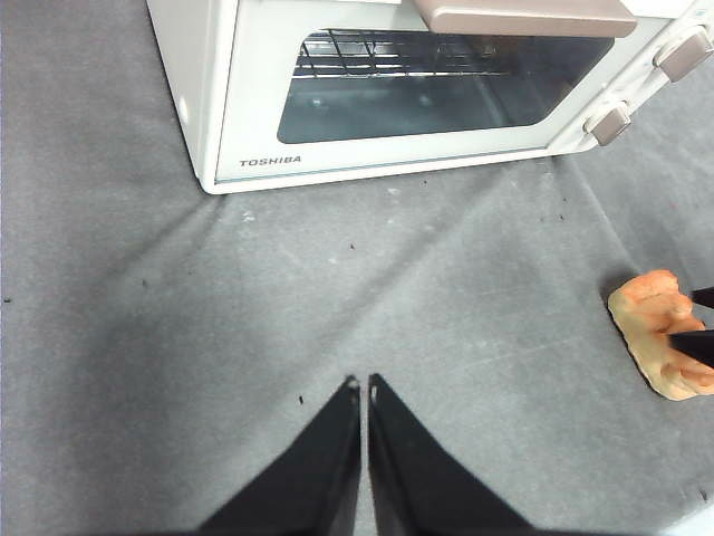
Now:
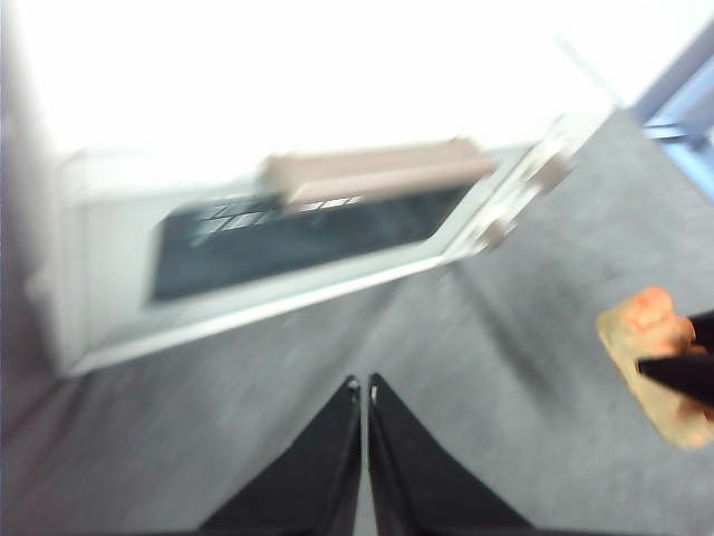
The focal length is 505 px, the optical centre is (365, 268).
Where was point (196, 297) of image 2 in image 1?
[319, 141]
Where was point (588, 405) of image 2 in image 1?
hidden
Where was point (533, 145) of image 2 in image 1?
[671, 20]
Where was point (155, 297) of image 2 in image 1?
[286, 131]
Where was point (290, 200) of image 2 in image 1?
[433, 21]
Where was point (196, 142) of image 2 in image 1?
out of view
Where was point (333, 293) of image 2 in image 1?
[435, 169]
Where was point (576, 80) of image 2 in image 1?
out of view
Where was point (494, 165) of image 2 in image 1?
[633, 23]
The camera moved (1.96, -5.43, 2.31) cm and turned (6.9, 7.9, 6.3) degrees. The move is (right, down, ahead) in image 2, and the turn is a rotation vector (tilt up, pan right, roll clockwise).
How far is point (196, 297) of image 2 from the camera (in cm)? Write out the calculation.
Same point in image 1: (319, 141)
Lens distortion: small
With the camera's turn undone = (319, 141) rotated by (-6.9, -7.9, -6.3) degrees = (239, 211)
Parallax in y = 211 - 297 = -86 px
Pixels from centre = 211 - 268 = -57 px
Depth = (focal length · move down - pixels from centre · move ahead) / parallax = (505 · (-5.43) - (-57) · 2.31) / (-86) = (-2742.15 - (-131.67)) / (-86) = -2610.48 / (-86) = 30.4 cm
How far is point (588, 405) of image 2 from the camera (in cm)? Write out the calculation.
Same point in image 1: hidden, so can't triangulate
Estimated depth ≈ 48.3 cm
